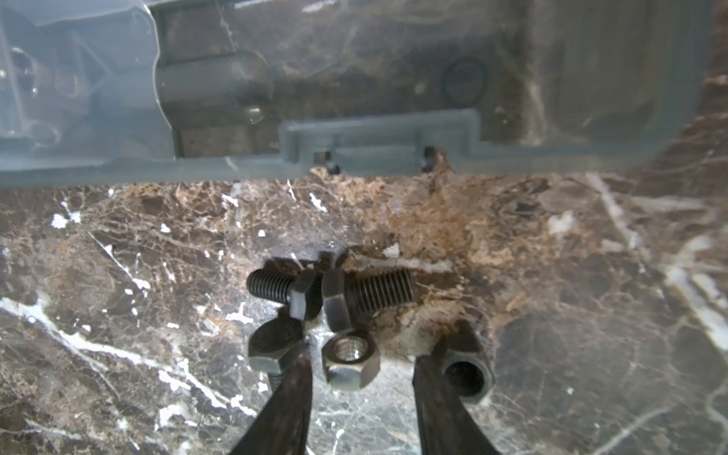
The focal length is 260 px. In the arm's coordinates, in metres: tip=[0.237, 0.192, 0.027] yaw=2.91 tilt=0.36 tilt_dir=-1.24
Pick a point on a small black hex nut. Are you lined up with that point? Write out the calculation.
Small black hex nut: at (351, 364)
Spot straight below the gripper: (364, 371)
Offset right in the picture ≈ -0.005 m
Offset up in the picture ≈ 0.003 m
Picture right, in the arm's axes = (cos(yaw), sin(yaw)) = (cos(2.91), sin(2.91)) = (-0.973, 0.230)
Picture up, in the arm's axes = (-sin(yaw), cos(yaw)) = (-0.230, -0.973)
Move = offset right × picture right + offset up × picture up = -0.005 × (-0.973, 0.230) + 0.003 × (-0.230, -0.973) = (0.004, -0.004) m
New position = tip + move = (0.237, 0.192) + (0.004, -0.004) = (0.241, 0.188) m
Distance to move = √(0.004² + (-0.004)²) = 0.006 m
Lined up (within 0.02 m)? 0.006 < 0.02, so yes
